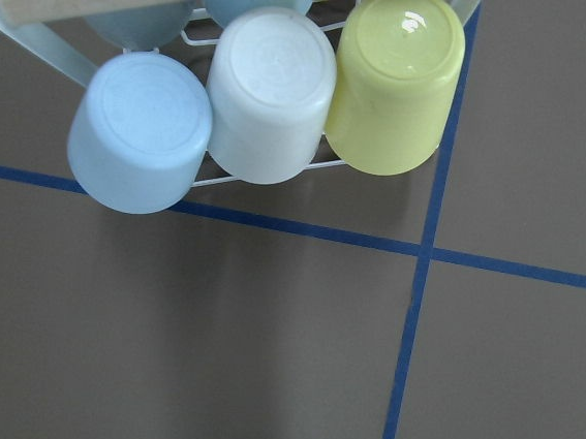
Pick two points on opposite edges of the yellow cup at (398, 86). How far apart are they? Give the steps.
Actual size ≈ 6.0 cm
Opposite edges: (337, 76), (454, 95)
Apparent size = √((454 - 337)² + (95 - 76)²) = 119 px
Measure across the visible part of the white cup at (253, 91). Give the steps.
Actual size ≈ 5.9 cm
Opposite edges: (207, 80), (328, 110)
Apparent size = √((328 - 207)² + (110 - 80)²) = 125 px
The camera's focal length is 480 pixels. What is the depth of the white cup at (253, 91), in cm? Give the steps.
Depth = focal length · actual size / apparent size = 480 · 5.9 / 125 = 22.7 cm
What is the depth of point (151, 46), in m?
0.298
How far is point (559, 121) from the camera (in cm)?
37.5
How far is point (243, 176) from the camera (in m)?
0.281
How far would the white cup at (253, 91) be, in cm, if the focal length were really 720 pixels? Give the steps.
Depth = focal length · actual size / apparent size = 720 · 5.9 / 125 = 34.0 cm
